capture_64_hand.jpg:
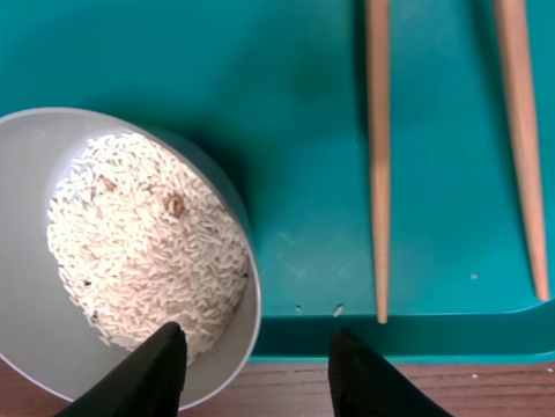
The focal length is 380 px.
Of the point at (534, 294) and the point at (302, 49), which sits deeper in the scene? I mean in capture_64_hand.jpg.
the point at (534, 294)
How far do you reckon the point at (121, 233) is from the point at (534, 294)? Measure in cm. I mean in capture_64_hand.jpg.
17.5 cm
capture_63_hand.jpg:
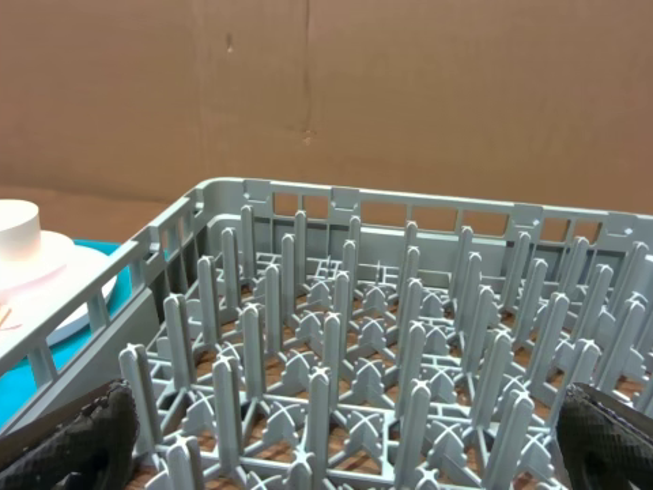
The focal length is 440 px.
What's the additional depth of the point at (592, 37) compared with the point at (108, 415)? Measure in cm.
38.8 cm
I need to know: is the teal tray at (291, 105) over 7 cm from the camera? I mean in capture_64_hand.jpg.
yes
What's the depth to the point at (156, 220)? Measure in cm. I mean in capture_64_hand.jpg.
15.4 cm
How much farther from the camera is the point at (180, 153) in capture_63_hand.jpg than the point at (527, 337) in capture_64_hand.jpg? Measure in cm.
48.5 cm
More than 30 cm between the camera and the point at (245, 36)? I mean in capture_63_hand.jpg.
yes
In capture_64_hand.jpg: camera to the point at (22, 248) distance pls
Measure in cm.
15.6 cm
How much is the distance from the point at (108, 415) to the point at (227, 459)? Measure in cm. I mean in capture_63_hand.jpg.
19.8 cm
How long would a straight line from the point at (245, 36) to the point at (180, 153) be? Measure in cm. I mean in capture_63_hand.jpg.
19.1 cm
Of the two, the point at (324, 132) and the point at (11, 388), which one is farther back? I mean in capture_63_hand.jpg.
the point at (324, 132)
